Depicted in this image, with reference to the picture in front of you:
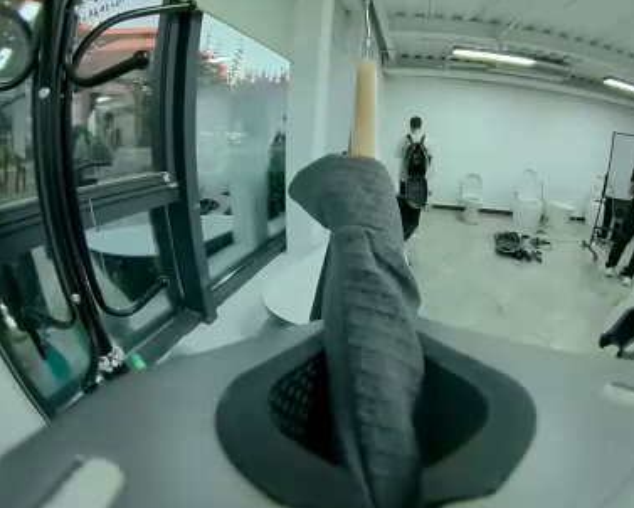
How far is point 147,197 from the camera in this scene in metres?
0.830

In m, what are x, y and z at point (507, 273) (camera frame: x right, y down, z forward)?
(1.898, 0.285, 2.171)

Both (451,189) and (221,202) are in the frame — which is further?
(451,189)

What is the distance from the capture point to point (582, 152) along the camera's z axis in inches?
103.90

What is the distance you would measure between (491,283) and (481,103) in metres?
3.066

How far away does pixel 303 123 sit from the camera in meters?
1.447

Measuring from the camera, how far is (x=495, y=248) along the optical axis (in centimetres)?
269.5

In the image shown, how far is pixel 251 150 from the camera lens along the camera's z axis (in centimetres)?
139.8

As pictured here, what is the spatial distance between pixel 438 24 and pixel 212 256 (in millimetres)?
3341

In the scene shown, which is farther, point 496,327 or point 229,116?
point 496,327

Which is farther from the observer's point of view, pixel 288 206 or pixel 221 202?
pixel 288 206

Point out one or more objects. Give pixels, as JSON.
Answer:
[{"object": "hanger", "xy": [362, 106]}]

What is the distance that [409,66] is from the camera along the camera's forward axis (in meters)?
3.211

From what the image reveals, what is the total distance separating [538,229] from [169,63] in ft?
15.196

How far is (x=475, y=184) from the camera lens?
138.44 inches

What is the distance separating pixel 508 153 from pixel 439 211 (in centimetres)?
159.3

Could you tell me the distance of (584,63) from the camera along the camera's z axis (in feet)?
5.498

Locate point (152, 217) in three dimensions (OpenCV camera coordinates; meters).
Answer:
(-0.685, -0.121, 1.000)
